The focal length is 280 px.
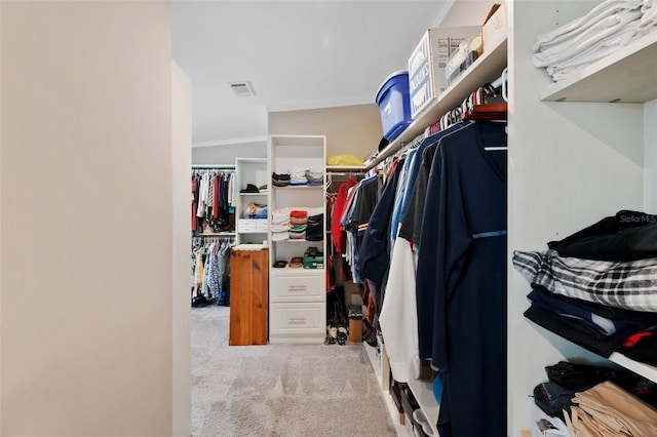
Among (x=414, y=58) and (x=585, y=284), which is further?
(x=414, y=58)

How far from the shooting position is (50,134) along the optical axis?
1.81ft

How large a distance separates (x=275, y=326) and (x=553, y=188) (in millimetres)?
2651

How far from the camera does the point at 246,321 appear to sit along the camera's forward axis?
112 inches

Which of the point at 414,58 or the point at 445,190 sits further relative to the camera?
the point at 414,58

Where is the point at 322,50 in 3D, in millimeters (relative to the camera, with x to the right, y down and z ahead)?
(-45, -1347, 2270)

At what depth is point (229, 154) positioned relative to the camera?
4.58 meters

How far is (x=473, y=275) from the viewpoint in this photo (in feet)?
2.81

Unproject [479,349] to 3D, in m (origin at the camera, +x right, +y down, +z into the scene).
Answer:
(0.45, 0.39, 0.84)

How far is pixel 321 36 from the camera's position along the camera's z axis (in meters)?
2.09

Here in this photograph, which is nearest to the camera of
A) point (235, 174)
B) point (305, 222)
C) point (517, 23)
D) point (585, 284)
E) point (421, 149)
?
point (585, 284)

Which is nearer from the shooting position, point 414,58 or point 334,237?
point 414,58

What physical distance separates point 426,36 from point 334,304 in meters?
2.71

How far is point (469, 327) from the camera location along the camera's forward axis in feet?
2.77

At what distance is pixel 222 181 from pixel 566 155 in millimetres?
3995

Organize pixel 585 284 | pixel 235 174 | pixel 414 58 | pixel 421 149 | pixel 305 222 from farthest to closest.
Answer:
pixel 235 174 > pixel 305 222 > pixel 414 58 > pixel 421 149 > pixel 585 284

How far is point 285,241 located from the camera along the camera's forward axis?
3.24 m

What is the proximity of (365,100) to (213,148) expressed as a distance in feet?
8.76

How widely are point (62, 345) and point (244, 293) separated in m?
2.34

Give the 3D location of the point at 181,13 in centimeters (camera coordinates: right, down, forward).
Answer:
(-93, -129, 178)

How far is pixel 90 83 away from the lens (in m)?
0.65

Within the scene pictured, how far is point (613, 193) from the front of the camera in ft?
2.32

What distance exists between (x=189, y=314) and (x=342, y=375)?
1335 mm
